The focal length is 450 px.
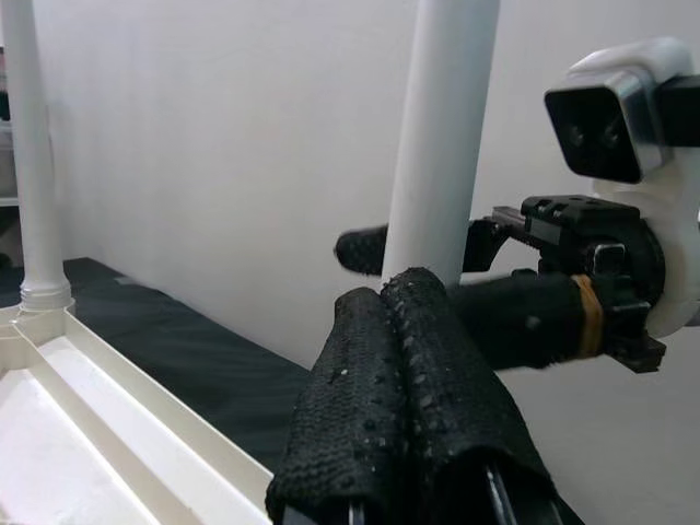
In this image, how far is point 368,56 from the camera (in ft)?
1.804

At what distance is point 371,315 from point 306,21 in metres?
0.619

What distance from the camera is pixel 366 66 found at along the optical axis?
55.1 cm

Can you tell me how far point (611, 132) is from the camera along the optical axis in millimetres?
164

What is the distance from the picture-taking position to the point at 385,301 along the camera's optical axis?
3.46 inches

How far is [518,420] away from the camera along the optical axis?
0.203 feet

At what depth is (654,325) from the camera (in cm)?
17.5

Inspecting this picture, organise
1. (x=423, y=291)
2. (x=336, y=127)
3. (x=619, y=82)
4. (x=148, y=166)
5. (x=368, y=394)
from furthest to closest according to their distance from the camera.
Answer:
(x=148, y=166) → (x=336, y=127) → (x=619, y=82) → (x=423, y=291) → (x=368, y=394)

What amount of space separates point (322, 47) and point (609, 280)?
535mm

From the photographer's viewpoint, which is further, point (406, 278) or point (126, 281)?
point (126, 281)

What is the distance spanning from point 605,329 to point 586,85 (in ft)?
0.288

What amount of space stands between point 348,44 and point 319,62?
4.9cm

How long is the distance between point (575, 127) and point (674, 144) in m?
0.034

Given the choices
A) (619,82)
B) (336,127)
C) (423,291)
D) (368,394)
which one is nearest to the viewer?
(368,394)

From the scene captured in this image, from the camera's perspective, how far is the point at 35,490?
31.7 centimetres

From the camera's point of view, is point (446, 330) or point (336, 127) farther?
point (336, 127)

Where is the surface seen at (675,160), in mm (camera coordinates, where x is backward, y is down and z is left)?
(-164, -37, -119)

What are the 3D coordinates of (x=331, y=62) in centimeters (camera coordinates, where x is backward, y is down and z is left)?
(-58.2, -25.8, 2.7)

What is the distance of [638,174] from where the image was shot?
165 millimetres

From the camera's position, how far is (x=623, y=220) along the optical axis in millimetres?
169

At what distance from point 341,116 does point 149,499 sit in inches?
18.28

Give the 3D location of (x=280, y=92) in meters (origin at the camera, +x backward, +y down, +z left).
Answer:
(-0.643, -0.242, 0.104)

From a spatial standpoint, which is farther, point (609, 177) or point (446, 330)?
point (609, 177)
